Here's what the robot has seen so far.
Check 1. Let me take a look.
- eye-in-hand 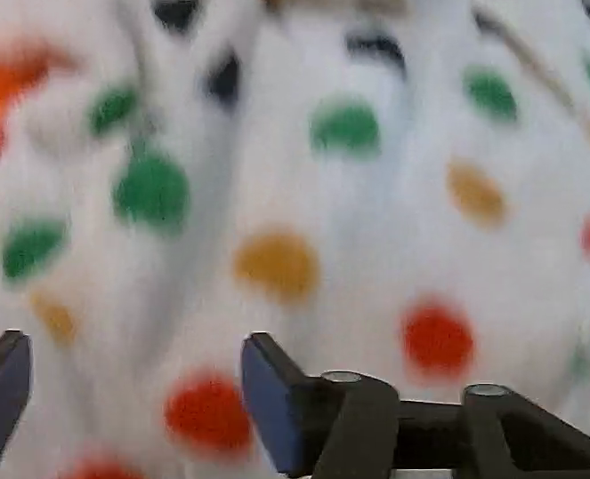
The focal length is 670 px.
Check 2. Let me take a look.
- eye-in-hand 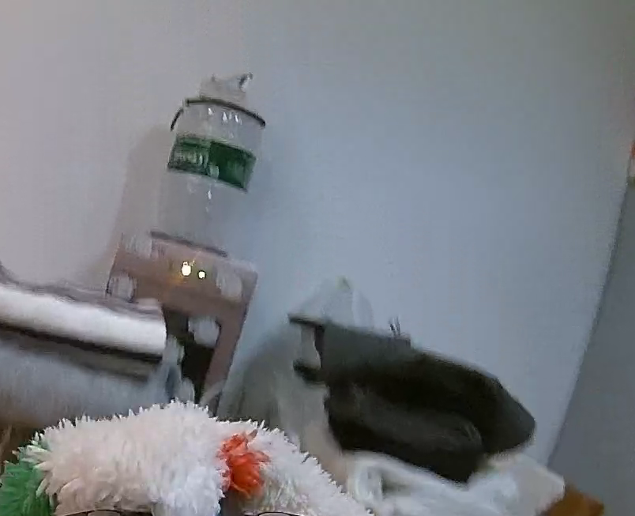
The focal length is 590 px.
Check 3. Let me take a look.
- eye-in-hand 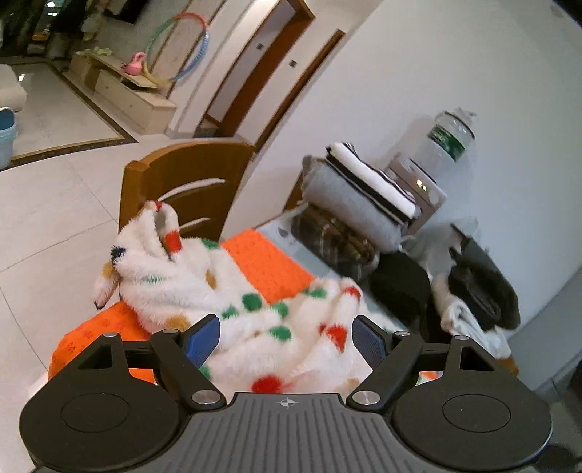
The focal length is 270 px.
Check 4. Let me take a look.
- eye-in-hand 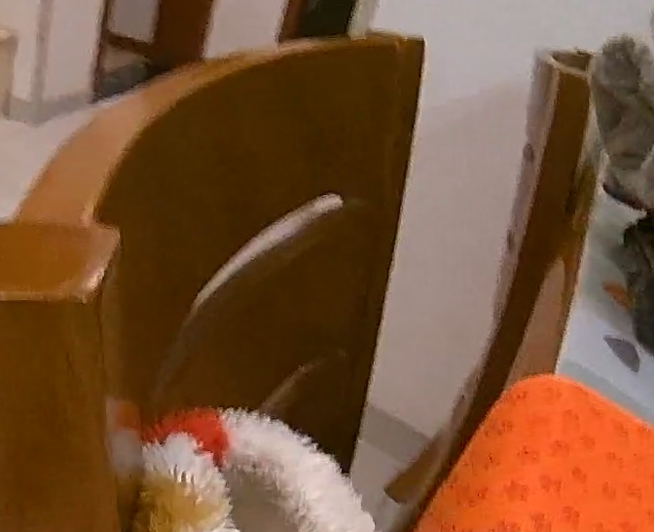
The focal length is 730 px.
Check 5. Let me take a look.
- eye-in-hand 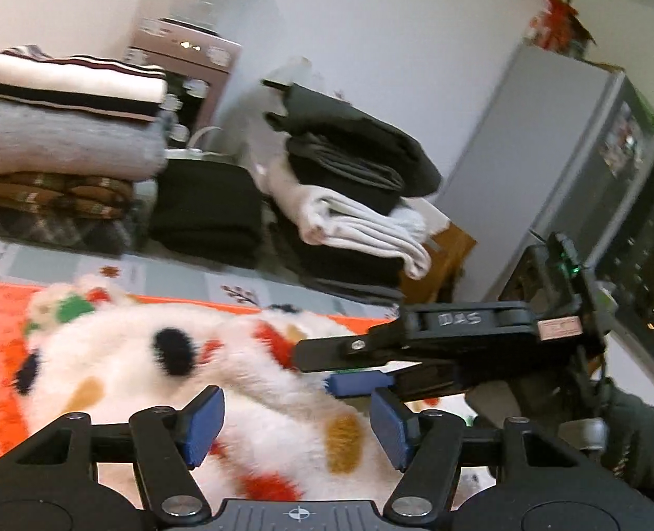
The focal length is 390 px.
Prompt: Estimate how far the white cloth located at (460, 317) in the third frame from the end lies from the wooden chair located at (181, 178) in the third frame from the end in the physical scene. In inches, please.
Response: approx 31.1 inches

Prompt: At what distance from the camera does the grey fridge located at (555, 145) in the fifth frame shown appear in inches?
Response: 47.8 inches or so.

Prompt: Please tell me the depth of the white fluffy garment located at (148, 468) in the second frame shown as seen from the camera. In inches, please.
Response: It's 4.2 inches away.

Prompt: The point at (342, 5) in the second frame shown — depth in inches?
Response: 54.8 inches, roughly.

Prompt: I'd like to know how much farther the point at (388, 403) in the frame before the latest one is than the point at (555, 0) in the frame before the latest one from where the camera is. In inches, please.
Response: The point at (388, 403) in the frame before the latest one sits 14.2 inches further back.

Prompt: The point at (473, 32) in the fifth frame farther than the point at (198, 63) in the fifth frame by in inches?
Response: The point at (473, 32) in the fifth frame sits 16.7 inches further back.

